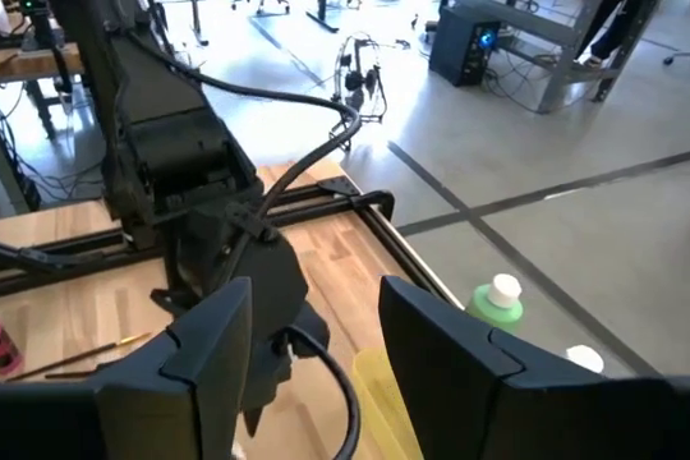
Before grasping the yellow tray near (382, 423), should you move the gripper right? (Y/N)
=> Y
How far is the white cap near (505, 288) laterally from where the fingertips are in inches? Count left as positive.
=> -8.1
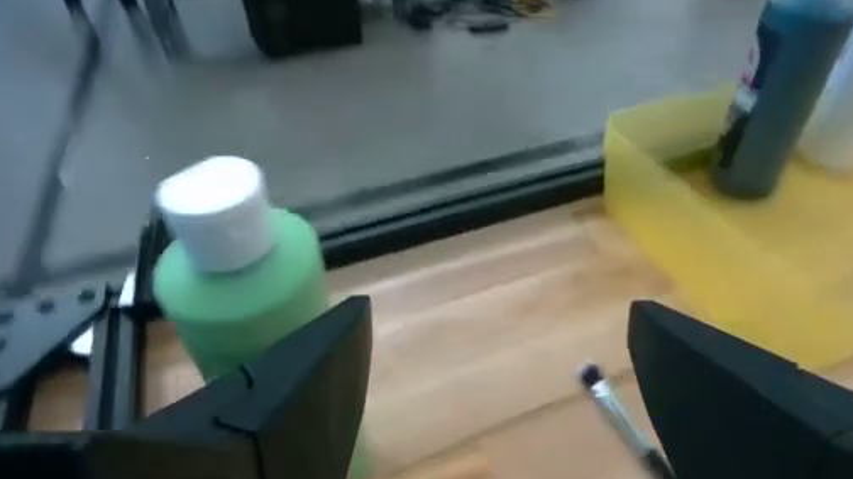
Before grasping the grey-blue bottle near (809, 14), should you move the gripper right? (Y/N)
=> Y
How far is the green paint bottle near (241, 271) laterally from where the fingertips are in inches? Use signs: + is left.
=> +2.7
